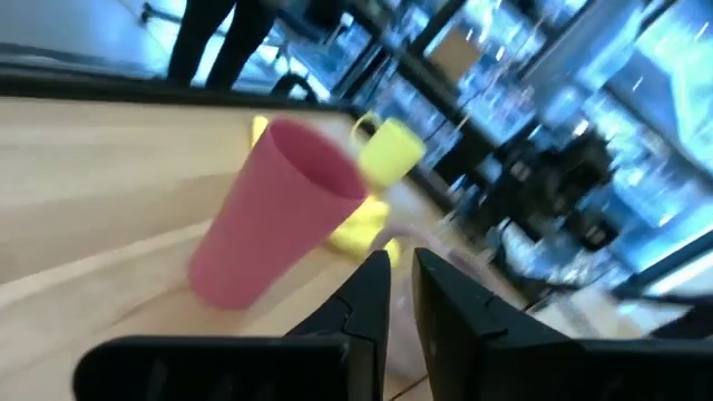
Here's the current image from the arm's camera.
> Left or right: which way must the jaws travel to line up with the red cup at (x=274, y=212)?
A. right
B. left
B
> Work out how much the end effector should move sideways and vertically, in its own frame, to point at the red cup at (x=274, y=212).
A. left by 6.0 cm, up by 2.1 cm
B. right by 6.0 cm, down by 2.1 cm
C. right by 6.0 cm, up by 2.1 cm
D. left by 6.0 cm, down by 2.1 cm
D
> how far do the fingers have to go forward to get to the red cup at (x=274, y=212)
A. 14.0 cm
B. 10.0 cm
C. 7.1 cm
B
